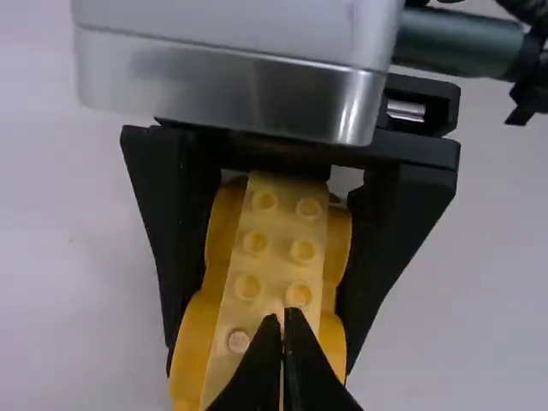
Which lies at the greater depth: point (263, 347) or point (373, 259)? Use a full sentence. Between point (373, 259) and point (263, 347), the one that lies farther from the camera is point (373, 259).
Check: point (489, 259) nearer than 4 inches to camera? no
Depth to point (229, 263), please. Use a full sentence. The depth of point (229, 263) is 4.3 inches.
